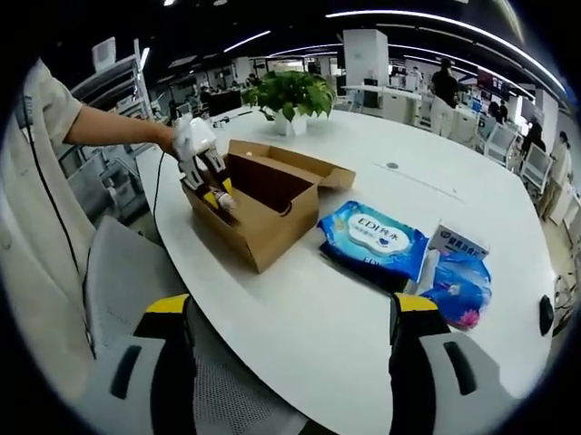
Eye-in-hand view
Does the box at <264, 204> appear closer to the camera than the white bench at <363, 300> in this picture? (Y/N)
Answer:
N
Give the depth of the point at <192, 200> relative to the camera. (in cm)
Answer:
38.7 centimetres
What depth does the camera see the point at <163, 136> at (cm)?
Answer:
28.9 centimetres
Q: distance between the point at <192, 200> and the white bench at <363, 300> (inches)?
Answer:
15.2 inches
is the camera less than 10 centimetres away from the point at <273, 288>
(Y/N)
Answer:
N
